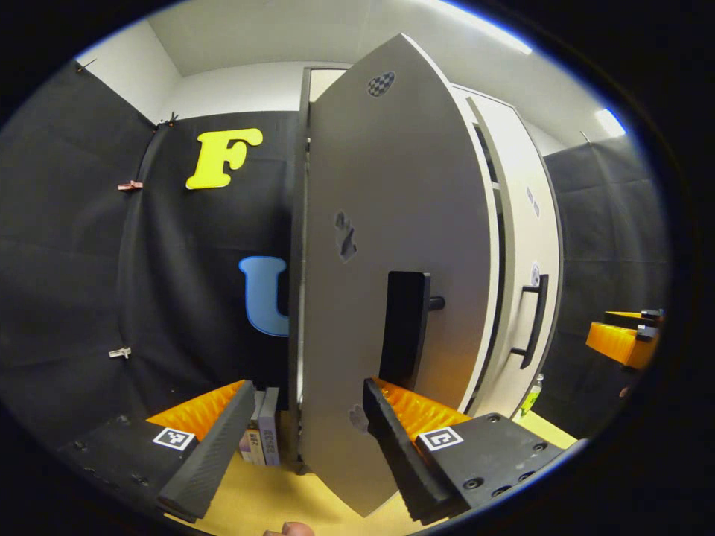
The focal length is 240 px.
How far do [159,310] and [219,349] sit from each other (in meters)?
0.30

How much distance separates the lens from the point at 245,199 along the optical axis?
801 millimetres

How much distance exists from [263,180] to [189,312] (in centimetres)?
65.8

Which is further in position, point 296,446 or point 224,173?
point 224,173

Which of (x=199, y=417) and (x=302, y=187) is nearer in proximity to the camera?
(x=199, y=417)

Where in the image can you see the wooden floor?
(281, 498)

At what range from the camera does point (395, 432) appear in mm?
80

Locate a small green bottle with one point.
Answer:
(532, 394)

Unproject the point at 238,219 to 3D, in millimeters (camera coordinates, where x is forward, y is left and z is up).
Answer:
(796, 438, 213)

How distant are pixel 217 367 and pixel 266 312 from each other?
0.35 meters

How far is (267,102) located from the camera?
2.734ft

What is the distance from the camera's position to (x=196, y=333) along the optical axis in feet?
2.41

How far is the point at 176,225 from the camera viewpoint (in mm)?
702

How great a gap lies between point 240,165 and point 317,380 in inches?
35.78

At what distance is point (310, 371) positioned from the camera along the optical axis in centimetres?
33.9

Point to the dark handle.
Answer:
[407, 328]

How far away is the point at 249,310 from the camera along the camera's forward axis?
815mm

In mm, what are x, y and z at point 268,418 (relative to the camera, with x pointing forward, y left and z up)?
(417, 183, -395)

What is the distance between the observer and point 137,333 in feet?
1.91

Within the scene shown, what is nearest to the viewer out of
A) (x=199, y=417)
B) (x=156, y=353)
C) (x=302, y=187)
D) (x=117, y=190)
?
(x=199, y=417)
